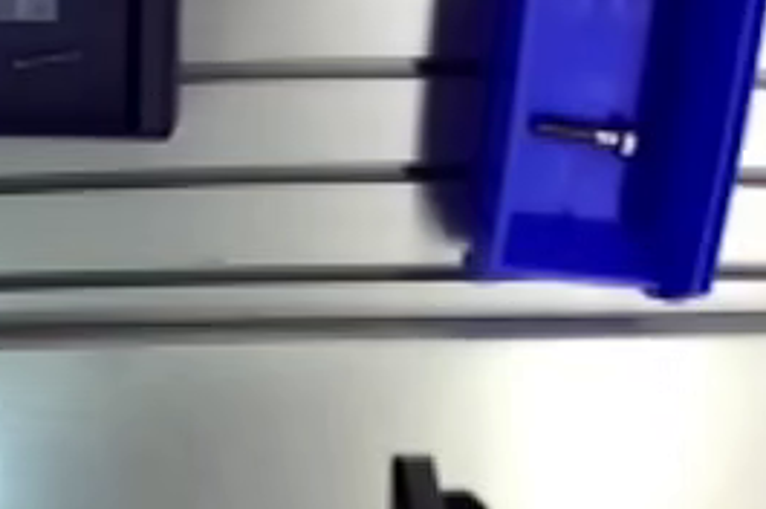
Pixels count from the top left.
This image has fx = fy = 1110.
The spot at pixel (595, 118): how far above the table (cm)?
around 0.0 centimetres

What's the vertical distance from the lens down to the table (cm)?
around 50.6 centimetres

